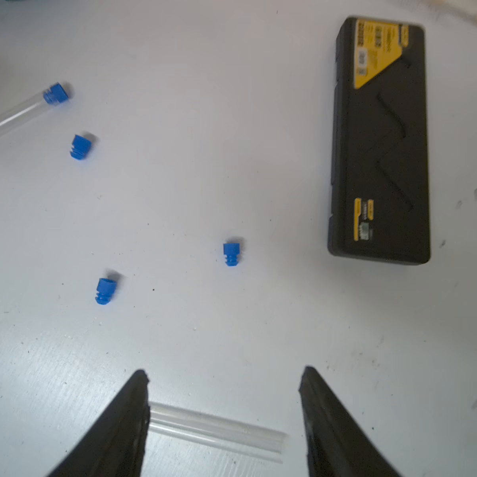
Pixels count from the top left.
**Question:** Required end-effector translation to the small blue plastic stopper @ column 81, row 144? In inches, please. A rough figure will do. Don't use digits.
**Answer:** left: six inches, then up: two inches, then forward: nine inches

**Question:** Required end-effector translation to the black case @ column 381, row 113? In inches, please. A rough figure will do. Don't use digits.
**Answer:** right: seven inches, then up: three inches, then forward: ten inches

